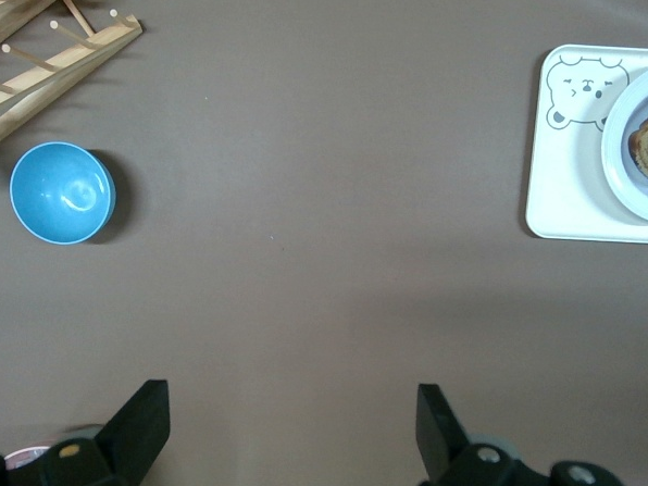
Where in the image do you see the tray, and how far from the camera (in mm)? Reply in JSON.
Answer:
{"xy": [578, 215], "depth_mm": 609}

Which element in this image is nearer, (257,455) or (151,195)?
(151,195)

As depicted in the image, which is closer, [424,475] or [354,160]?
[354,160]

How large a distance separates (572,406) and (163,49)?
0.80 m

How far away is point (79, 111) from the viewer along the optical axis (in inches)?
23.31

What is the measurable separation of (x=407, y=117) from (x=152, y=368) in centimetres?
52.6

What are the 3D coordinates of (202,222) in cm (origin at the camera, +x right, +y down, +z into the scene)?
(-17.6, -3.0, 60.9)

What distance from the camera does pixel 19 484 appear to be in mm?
99

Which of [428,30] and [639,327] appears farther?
[639,327]

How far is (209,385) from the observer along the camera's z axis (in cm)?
63.5

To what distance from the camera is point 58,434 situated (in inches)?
25.25

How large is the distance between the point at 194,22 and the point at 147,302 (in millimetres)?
405

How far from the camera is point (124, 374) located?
0.63 m

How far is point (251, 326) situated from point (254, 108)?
316 millimetres

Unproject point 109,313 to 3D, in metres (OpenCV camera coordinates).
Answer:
(-0.321, 0.106, 0.623)

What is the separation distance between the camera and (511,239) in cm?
61.5

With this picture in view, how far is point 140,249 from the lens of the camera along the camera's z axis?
2.011 ft

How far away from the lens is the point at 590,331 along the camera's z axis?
2.055ft
